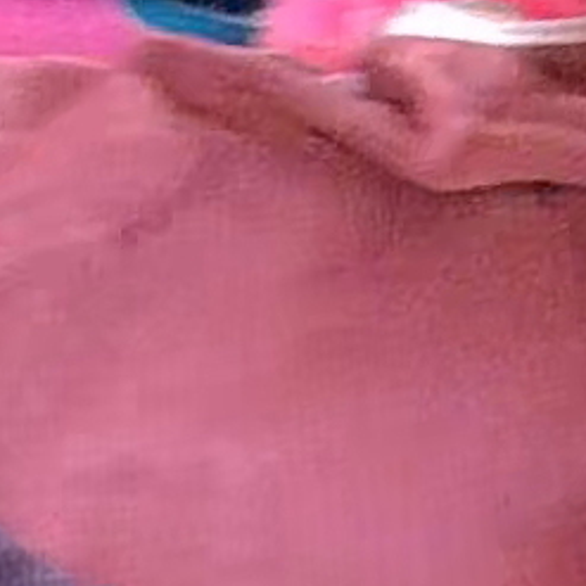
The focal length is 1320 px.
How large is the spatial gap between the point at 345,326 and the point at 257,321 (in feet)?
0.16

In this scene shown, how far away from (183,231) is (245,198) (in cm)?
4.2

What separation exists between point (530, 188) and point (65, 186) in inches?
11.10

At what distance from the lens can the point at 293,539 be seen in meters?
0.65

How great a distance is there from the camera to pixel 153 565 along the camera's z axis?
25.00 inches

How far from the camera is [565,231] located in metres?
0.77

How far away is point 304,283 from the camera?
750mm

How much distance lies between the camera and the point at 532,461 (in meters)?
0.68

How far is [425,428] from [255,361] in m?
0.10

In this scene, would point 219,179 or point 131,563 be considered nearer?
point 131,563

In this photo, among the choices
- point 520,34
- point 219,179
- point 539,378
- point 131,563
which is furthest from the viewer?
point 520,34

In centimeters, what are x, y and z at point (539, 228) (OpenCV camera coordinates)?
(14.6, -3.7, 77.7)

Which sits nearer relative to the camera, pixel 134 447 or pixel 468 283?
pixel 134 447

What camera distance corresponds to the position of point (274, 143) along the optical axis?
0.82 metres

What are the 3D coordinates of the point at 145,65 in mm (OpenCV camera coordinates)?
(-98, -151, 882)

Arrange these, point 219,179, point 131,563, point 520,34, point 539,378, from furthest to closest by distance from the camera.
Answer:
1. point 520,34
2. point 219,179
3. point 539,378
4. point 131,563

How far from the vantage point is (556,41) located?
34.44 inches

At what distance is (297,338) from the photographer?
72.5 cm

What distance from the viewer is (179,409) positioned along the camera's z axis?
2.277ft

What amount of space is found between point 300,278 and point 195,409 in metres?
0.10

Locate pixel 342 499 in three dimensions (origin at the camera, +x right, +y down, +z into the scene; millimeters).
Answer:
(25, 100, 661)
